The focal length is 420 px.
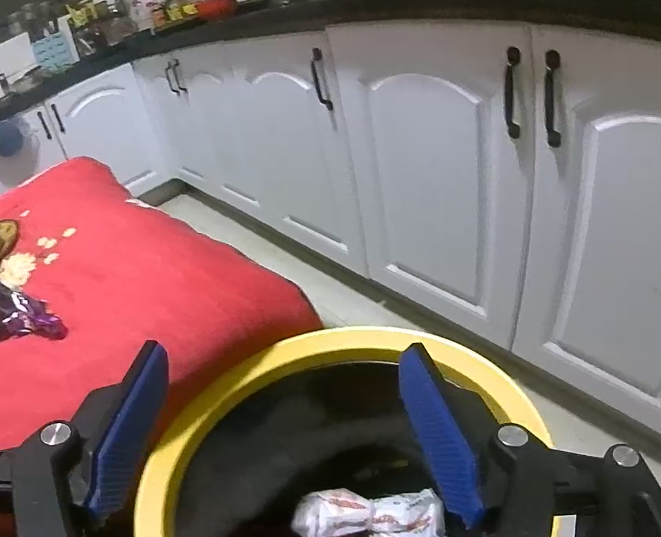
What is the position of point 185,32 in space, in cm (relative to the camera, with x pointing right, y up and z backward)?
(-40.7, 68.4, -103.4)

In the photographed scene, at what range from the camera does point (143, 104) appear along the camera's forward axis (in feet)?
5.145

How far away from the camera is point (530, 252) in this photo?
616mm

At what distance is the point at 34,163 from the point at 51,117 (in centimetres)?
19.7

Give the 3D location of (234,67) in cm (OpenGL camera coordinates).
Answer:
(-23.5, 51.1, -96.5)

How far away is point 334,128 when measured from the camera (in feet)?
2.686

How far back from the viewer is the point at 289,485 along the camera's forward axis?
0.397 metres

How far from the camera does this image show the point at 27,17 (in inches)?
57.35

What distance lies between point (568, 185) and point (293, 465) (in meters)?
0.486

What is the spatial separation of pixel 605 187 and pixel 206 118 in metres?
1.158

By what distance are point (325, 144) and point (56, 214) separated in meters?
0.563

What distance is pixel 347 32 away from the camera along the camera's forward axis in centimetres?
64.5

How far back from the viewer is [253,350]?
322mm

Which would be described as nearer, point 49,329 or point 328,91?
point 49,329

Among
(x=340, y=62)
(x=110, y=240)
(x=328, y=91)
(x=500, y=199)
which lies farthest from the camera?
(x=328, y=91)

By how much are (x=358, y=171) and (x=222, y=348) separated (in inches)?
24.31

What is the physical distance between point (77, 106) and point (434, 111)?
1.470m

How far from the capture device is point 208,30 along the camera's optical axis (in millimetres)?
940

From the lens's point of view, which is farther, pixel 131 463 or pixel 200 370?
pixel 200 370

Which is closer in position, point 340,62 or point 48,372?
point 48,372

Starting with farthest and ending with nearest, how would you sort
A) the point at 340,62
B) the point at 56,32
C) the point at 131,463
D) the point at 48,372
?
the point at 56,32 → the point at 340,62 → the point at 48,372 → the point at 131,463

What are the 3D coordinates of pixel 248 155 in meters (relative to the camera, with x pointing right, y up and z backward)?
(-0.235, 0.328, -1.174)

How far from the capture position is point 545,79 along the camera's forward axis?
0.427m
